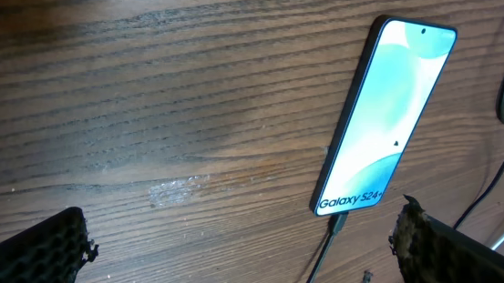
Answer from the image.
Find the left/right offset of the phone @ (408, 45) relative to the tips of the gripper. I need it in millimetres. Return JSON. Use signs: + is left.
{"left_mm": -115}
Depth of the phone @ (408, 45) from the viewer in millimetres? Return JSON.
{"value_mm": 190}
